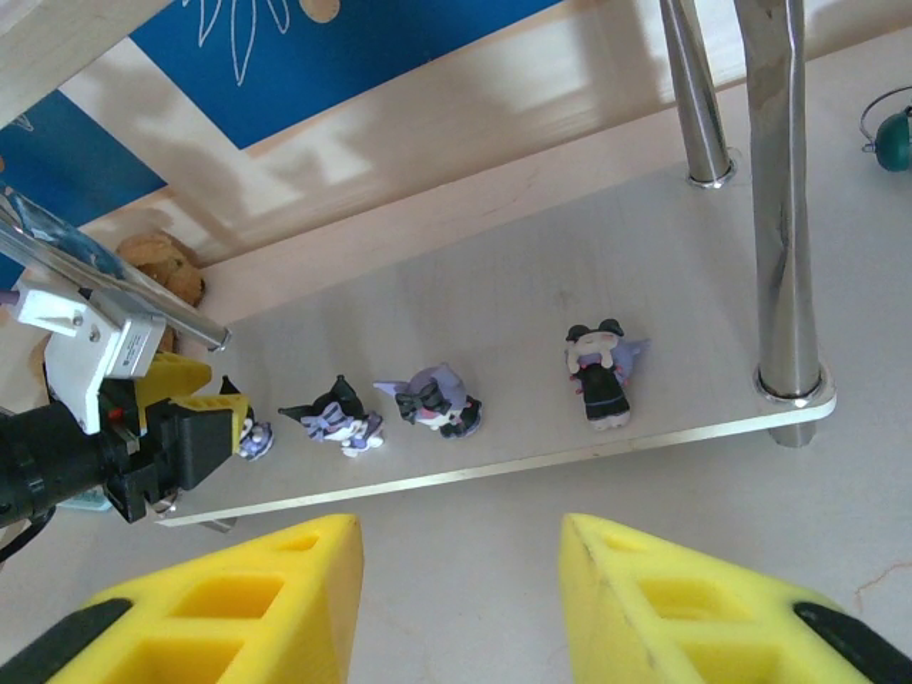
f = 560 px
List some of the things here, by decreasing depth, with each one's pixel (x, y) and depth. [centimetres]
- brown plush toy: [157, 255]; 69.5 cm
- blue poster: [53, 154]; 66.2 cm
- blue poster: [258, 69]; 54.3 cm
- purple black figurine: [338, 415]; 35.6 cm
- purple black figurine: [436, 398]; 31.8 cm
- purple black figurine: [602, 362]; 30.0 cm

